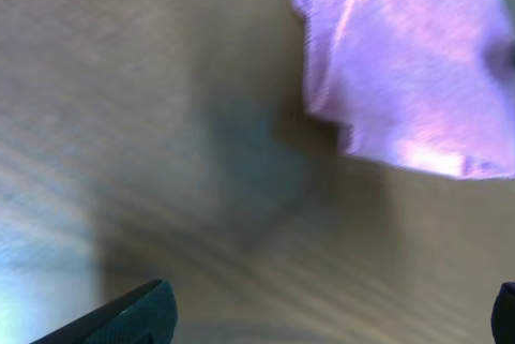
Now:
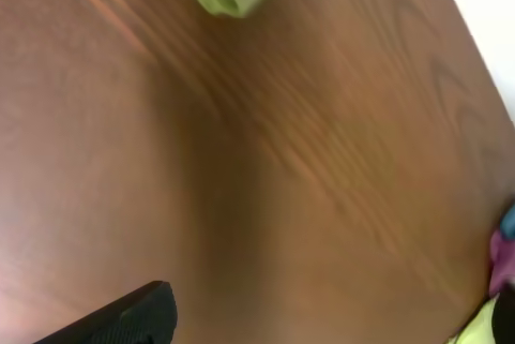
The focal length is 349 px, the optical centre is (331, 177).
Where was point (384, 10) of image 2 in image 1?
out of view
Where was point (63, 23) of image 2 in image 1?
out of view
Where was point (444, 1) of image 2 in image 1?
out of view
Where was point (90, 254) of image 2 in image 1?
[5, 80]
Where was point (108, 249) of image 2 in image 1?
[44, 77]
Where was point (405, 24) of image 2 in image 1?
out of view
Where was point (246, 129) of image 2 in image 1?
out of view
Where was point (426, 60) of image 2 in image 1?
out of view
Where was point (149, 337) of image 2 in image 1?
on the gripper
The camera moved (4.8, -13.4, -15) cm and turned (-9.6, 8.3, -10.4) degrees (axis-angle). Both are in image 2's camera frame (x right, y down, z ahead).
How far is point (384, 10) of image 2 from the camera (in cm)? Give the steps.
Same point in image 1: out of view, so can't triangulate
Depth by eye ≈ 41.2 cm
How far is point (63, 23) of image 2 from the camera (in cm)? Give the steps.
Same point in image 1: out of view, so can't triangulate
Depth by eye ≈ 22.6 cm
